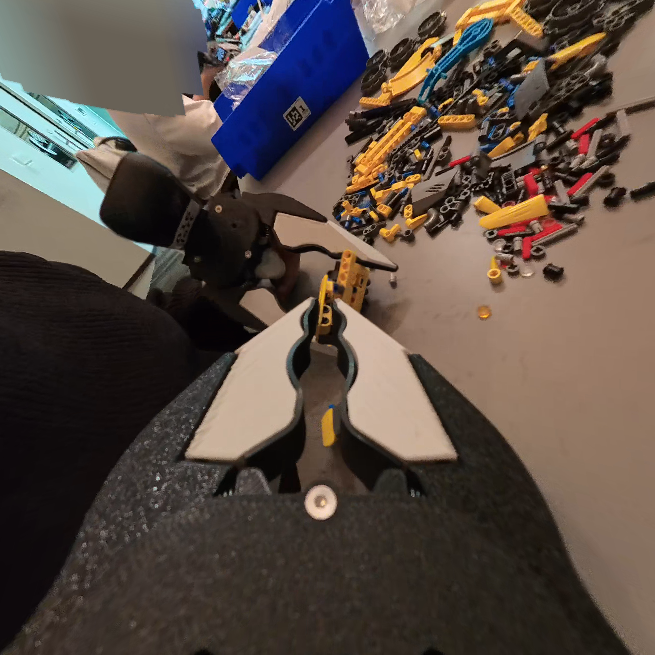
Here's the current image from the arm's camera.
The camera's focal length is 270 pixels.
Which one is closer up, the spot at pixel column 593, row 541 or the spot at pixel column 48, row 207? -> The spot at pixel column 593, row 541
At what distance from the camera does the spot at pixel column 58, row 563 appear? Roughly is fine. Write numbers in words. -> Sixteen centimetres
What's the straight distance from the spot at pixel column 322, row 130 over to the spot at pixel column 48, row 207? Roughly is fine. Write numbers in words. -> Three hundred ninety-one centimetres
